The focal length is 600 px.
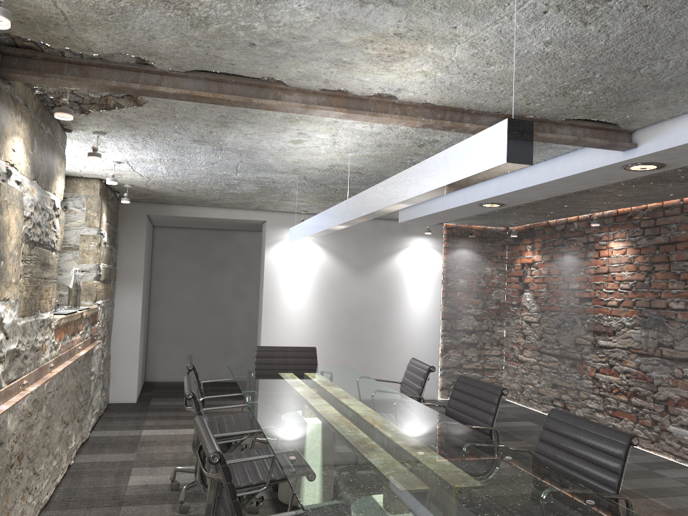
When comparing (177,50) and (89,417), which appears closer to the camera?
(177,50)

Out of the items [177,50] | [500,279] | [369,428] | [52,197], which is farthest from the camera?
[500,279]

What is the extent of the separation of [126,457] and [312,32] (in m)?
3.57

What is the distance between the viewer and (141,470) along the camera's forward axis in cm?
408

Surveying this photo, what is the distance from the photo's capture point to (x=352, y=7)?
1796mm

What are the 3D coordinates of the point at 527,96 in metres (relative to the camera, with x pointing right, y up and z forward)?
(0.78, 0.69, 2.54)

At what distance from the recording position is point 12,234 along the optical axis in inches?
98.0

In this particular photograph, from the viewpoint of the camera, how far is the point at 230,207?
6.60 metres

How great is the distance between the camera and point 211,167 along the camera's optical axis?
14.4ft

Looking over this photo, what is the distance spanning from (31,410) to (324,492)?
192cm

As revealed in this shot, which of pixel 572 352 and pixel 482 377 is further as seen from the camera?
pixel 482 377

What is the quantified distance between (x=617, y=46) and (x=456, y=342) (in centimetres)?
511

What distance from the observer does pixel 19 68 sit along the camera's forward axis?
229 cm

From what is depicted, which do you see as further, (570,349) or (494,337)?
(494,337)

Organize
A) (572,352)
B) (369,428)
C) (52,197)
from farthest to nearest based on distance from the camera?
1. (572,352)
2. (52,197)
3. (369,428)

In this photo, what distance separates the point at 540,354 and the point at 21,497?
159 inches

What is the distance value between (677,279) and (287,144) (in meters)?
2.62

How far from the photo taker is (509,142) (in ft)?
4.84

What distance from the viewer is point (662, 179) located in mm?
3975

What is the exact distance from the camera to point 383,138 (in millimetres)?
3346

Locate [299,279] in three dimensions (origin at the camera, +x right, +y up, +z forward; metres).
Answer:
(-0.51, -0.25, 6.84)

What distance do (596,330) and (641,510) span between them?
132cm

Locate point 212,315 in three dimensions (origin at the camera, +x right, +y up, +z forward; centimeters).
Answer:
(-174, -76, 790)
